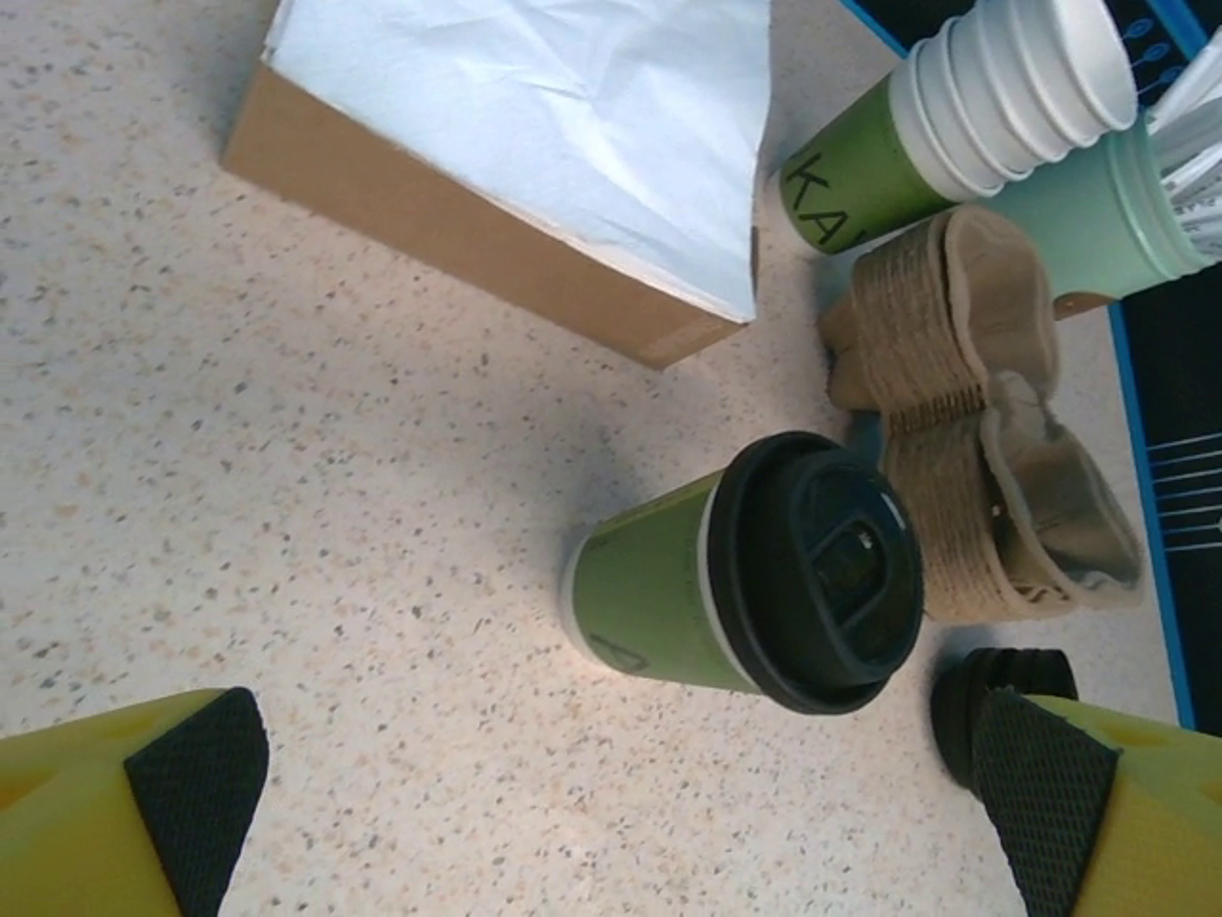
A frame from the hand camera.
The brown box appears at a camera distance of 242 millimeters.
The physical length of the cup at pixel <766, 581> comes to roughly 120 millimeters.
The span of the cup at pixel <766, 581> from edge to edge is 80 millimeters.
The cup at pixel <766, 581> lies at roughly 209 millimeters from the camera.
